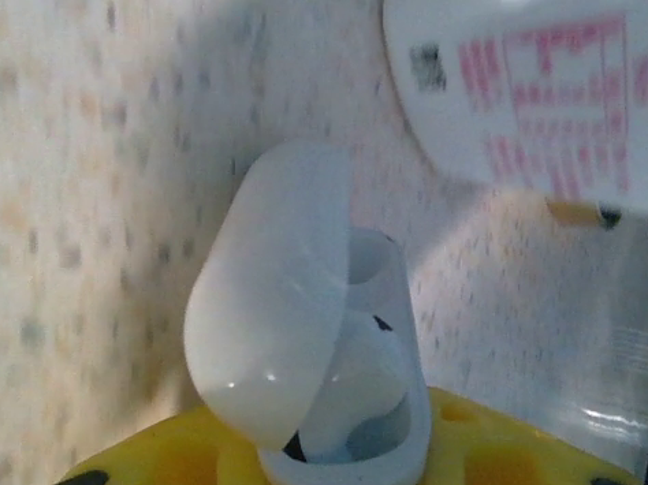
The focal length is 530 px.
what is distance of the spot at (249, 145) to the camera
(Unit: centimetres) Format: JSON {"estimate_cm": 9.6}
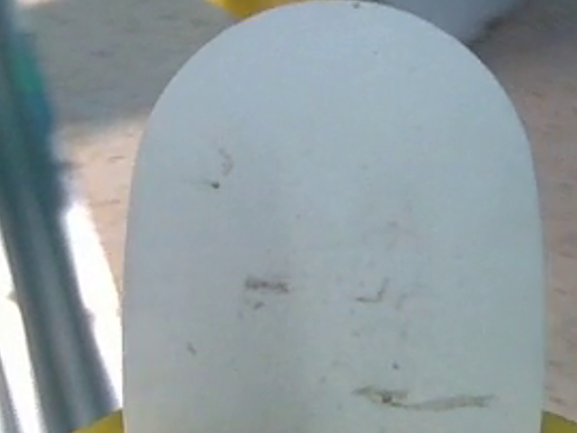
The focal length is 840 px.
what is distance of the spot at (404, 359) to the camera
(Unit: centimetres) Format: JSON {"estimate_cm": 7.7}
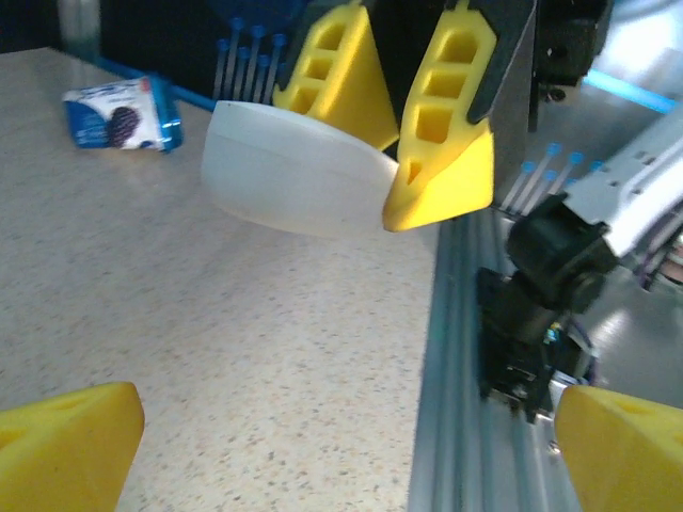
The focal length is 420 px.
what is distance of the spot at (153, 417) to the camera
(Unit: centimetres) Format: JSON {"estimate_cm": 27.4}
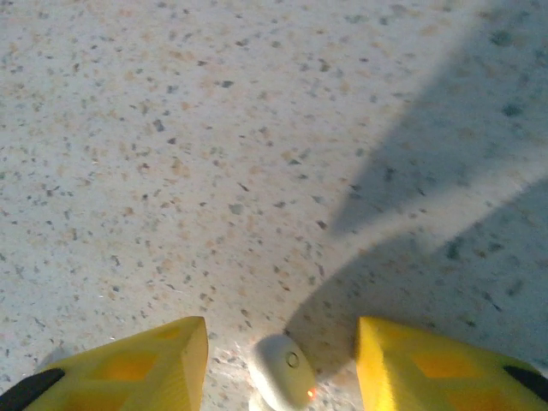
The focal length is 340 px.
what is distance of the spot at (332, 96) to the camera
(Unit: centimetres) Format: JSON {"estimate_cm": 9.4}
